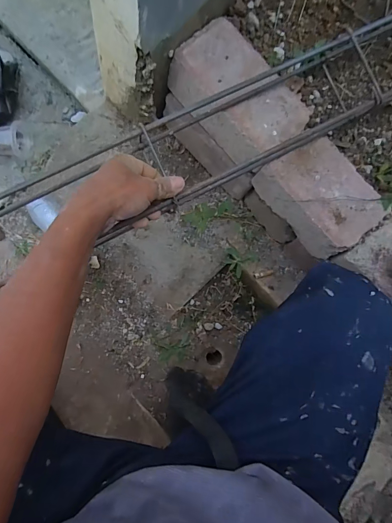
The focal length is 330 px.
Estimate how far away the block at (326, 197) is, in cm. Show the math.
Opposite edges: (279, 158), (355, 244)
Real span ≈ 17.6 cm
Span in pixels = sqrt((355 - 279)^2 + (244 - 158)^2) = 115 px
Distance from the camera = focal length * real span / span in pixels = 330 * 17.6 / 115 = 50.5 cm
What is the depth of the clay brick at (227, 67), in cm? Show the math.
Opposite edges: (186, 41), (278, 143)
Real span ≈ 21.0 cm
Span in pixels = sqrt((278 - 186)^2 + (143 - 41)^2) = 137 px
Distance from the camera = focal length * real span / span in pixels = 330 * 21.0 / 137 = 50.6 cm
